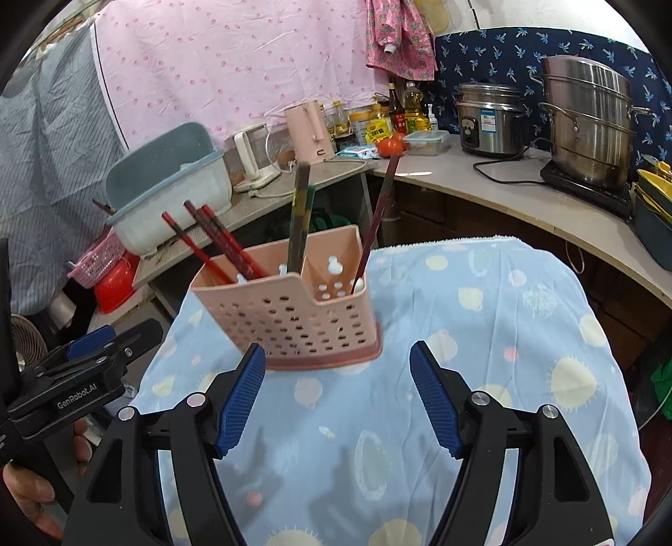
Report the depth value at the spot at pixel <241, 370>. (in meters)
Close to 0.092 m.
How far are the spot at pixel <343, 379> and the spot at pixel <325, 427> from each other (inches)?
Straight line: 2.5 in.
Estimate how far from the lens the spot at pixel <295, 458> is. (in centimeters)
It's 22.4 cm away.
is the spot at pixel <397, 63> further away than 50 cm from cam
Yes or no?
Yes.
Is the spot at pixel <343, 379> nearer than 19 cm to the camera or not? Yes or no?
No.
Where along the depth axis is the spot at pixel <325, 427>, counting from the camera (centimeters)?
That's 24.5 cm.
